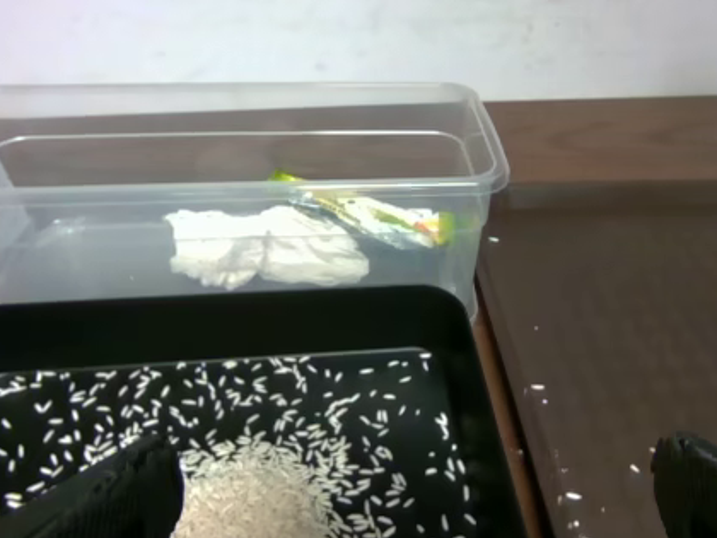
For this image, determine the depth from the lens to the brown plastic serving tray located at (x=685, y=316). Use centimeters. 33.0
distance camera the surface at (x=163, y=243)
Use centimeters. 28.9
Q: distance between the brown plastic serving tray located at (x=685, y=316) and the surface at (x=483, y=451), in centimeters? 18.1
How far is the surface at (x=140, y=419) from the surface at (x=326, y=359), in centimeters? 9.7
